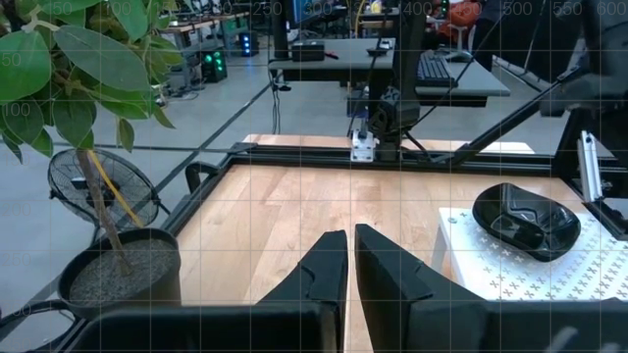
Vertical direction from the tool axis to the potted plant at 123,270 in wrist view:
down
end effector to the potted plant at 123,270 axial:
8.1 inches
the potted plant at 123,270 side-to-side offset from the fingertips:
left by 9.1 inches
